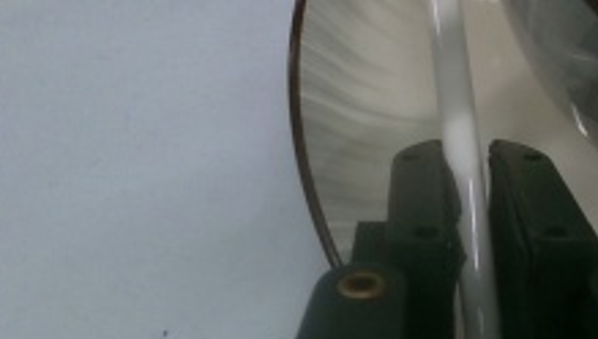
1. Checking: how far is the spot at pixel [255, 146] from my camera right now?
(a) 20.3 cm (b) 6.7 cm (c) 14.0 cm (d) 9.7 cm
c
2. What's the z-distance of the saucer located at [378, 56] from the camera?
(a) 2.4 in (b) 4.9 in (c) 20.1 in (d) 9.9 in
b
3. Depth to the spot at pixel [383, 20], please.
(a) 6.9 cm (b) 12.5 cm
b
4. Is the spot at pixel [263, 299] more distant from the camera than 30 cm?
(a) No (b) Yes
a
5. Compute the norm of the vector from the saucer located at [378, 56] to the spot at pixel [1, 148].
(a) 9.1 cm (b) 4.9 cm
a
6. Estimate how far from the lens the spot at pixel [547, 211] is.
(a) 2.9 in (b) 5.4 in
a
